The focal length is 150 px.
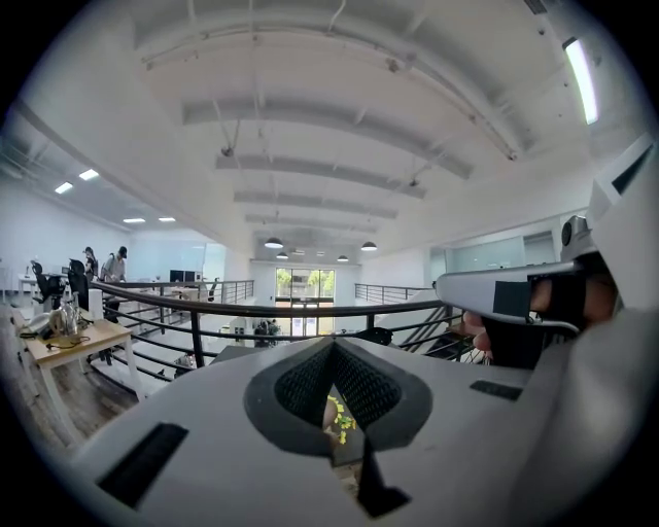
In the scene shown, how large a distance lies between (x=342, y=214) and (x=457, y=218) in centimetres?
350.0

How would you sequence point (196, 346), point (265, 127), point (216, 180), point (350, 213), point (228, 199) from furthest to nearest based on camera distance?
1. point (350, 213)
2. point (228, 199)
3. point (216, 180)
4. point (265, 127)
5. point (196, 346)

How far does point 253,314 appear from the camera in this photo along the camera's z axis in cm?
99.2

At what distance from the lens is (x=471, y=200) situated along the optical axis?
8.891 feet

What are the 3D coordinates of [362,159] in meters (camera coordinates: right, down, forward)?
(0.654, -2.139, 2.886)

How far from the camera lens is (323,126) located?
74.52 inches

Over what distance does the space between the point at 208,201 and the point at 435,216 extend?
5.758 metres

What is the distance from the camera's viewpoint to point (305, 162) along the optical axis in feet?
10.029

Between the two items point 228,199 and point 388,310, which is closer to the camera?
point 388,310

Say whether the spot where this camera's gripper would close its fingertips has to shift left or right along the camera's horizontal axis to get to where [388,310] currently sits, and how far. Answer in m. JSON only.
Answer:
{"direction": "right", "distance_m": 0.472}

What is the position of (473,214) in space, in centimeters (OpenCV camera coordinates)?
(315.5, -103.6, 268.8)

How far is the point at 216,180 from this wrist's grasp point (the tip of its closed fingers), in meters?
4.454

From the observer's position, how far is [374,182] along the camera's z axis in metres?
3.564

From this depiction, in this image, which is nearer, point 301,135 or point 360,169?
point 301,135

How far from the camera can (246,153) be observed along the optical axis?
259.8 centimetres

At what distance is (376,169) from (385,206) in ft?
6.142

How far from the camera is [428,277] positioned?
14.541 feet

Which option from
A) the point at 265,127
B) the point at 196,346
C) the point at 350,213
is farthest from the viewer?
the point at 350,213

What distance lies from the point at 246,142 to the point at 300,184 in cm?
176.1

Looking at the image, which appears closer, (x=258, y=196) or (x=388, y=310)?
(x=388, y=310)

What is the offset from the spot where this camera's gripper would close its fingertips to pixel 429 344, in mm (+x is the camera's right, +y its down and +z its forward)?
(2228, 1853, 2844)

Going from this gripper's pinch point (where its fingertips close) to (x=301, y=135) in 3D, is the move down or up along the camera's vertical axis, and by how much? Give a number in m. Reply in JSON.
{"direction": "up", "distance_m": 2.289}

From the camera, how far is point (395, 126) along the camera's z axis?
1.948 metres

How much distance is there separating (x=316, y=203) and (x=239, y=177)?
7.540 feet

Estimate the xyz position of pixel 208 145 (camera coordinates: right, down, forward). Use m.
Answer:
(-2.328, -2.186, 2.069)

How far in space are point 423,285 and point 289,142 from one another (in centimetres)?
504.8

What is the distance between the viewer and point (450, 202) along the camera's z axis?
3281 millimetres
